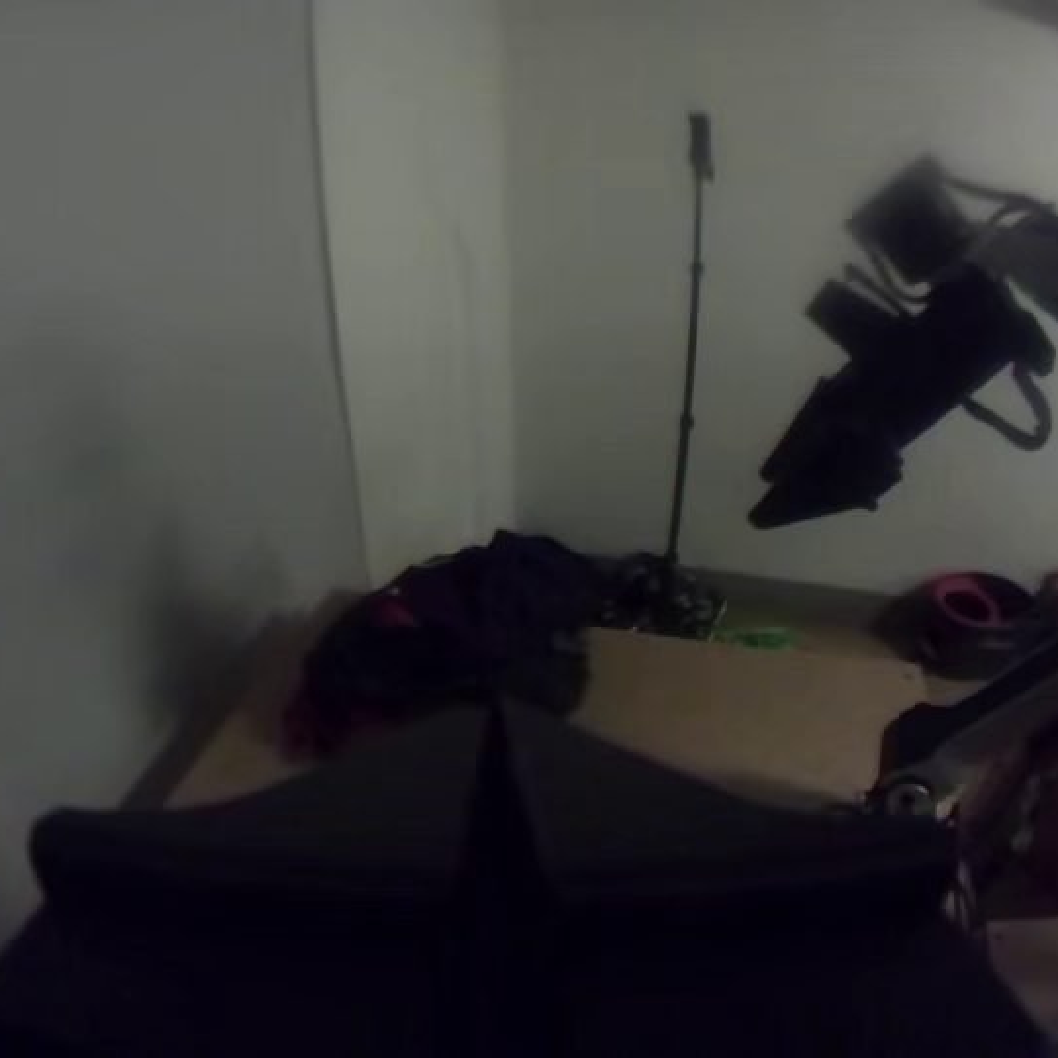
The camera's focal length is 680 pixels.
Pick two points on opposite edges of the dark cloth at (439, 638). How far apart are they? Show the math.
True span ≈ 29.9 cm
Edge pixels: (306, 661), (593, 613)
Span in the image = √((593 - 306)² + (661 - 613)²) = 291 px
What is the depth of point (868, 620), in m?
1.924
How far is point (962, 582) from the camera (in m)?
1.789
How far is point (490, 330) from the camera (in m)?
1.727
